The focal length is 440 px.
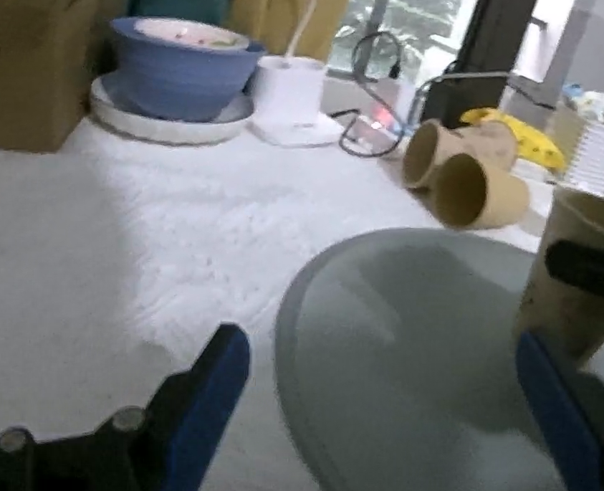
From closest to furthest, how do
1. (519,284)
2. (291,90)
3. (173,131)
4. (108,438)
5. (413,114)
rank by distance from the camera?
1. (108,438)
2. (519,284)
3. (173,131)
4. (291,90)
5. (413,114)

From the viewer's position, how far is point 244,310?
0.764ft

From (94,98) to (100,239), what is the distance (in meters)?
0.185

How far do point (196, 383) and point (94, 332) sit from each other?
0.414 feet

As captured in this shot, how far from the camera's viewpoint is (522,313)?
209 mm

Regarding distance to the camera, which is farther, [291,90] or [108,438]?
[291,90]

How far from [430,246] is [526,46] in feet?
1.739

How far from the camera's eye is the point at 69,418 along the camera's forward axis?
151 mm

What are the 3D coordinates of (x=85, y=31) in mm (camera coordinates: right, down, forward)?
(-193, -174, 311)

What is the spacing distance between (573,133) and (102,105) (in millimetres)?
607

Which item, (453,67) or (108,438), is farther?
(453,67)

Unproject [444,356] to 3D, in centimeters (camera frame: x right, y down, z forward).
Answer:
(7.8, 6.3, 23.0)

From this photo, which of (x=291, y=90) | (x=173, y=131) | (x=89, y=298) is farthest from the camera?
(x=291, y=90)

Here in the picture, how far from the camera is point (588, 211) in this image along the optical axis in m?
0.206

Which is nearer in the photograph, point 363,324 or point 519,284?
point 363,324

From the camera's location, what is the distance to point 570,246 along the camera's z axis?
16.8cm

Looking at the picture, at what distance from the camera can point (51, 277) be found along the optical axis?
0.693 feet

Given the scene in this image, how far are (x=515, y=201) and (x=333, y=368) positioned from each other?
0.847ft

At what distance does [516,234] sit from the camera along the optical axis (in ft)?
1.309

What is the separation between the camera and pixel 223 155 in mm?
390

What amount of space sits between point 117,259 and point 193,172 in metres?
0.131

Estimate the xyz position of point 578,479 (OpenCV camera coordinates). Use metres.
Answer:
(0.052, 0.048, 0.065)

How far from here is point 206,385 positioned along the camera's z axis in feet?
0.305
